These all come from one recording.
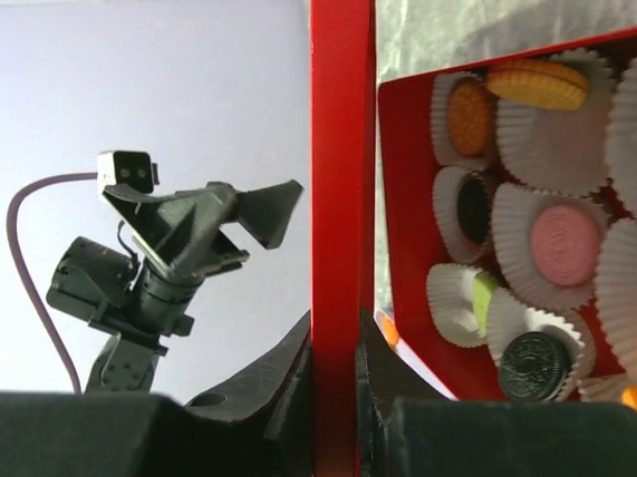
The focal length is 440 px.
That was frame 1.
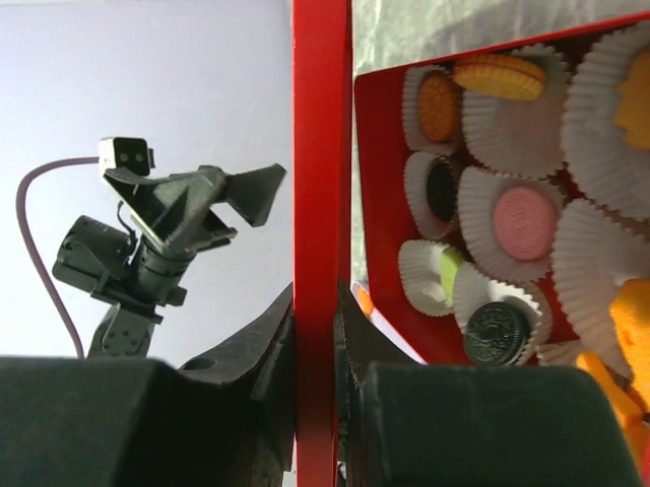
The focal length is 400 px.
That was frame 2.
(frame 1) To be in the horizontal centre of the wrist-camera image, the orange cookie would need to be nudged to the left.
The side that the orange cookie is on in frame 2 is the right.
